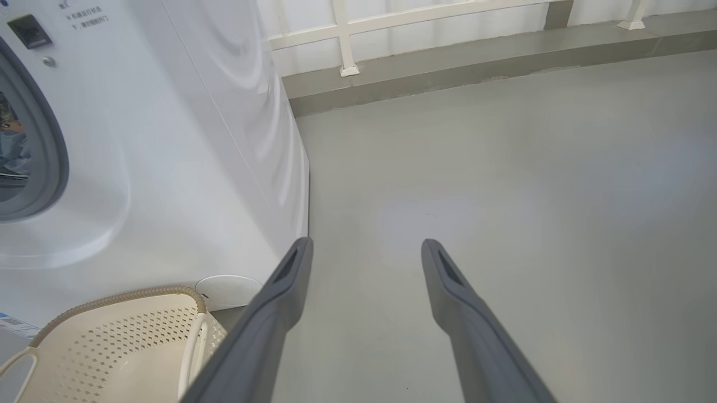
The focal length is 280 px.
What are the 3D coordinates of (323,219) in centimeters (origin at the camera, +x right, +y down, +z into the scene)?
(-8.2, 4.4, 64.6)

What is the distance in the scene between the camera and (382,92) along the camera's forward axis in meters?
1.05

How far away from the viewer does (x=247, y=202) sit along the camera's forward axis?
32.8 cm

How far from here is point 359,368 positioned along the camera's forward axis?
1.326 ft

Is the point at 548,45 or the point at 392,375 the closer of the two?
the point at 392,375

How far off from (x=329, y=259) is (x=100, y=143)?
1.302 feet

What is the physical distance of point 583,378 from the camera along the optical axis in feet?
1.13

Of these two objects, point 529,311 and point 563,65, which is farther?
point 563,65

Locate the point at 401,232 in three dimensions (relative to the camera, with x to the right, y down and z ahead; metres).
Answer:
(0.092, 0.067, 0.580)

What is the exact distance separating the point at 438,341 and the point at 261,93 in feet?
1.58

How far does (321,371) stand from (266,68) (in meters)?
0.52

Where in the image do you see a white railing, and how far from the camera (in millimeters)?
(347, 40), 943 millimeters

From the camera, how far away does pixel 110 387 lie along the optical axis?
44.4 centimetres

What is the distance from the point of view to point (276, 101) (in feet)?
1.76

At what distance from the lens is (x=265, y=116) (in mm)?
448

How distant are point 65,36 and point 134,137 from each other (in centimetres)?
8.9

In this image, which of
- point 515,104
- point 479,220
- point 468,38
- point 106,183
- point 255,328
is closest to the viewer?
point 255,328

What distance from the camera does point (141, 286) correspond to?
0.41 meters

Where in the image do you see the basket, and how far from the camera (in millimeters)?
[123,293], 406 millimeters
